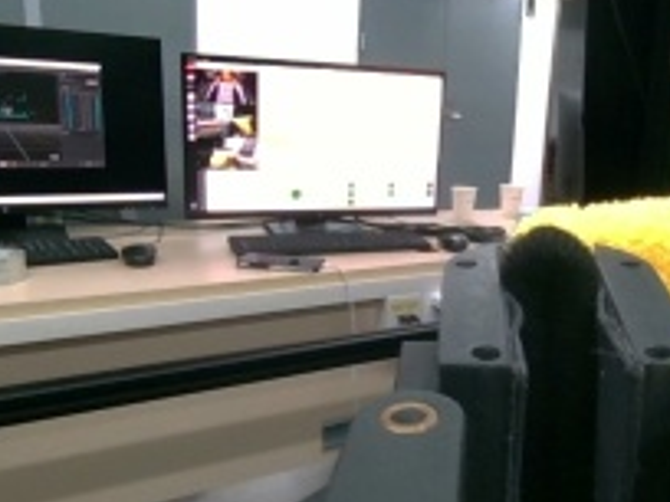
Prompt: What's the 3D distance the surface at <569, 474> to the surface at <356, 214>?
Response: 171 cm

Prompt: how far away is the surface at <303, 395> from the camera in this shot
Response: 147 cm

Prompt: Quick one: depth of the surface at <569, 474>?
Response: 9 cm

